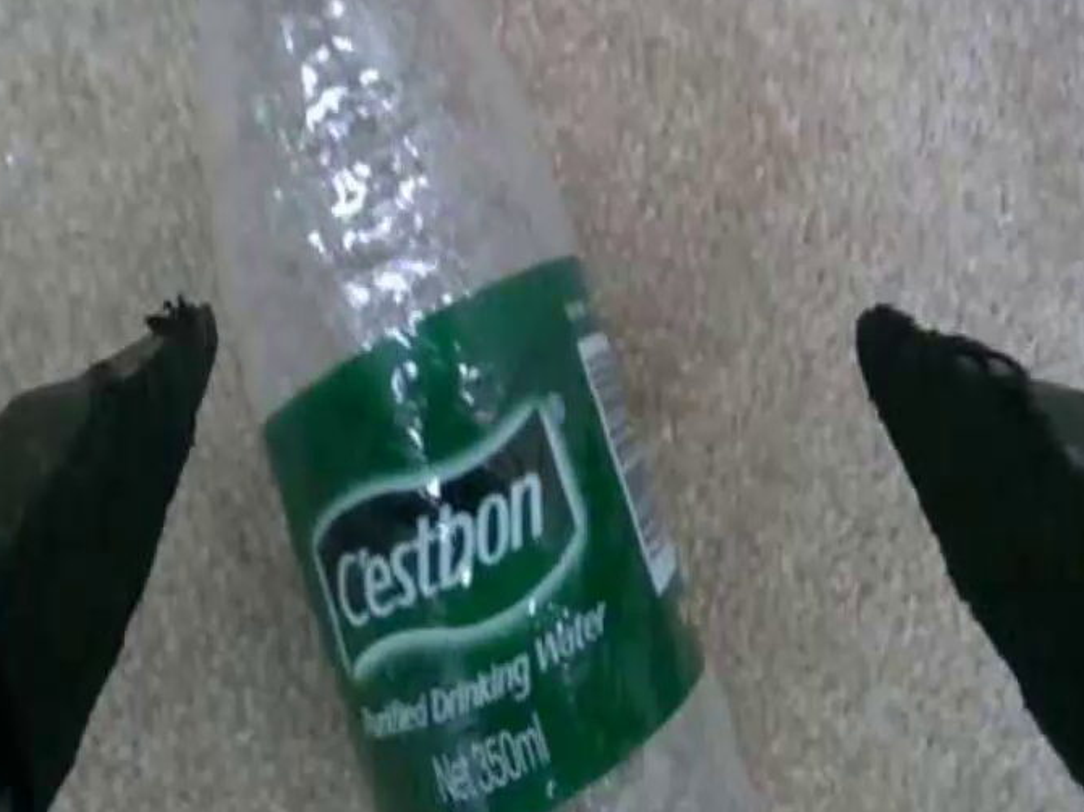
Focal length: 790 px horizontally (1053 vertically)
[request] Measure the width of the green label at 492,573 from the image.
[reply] Something like 0.055 meters.
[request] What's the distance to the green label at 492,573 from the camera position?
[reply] Around 0.118 meters.
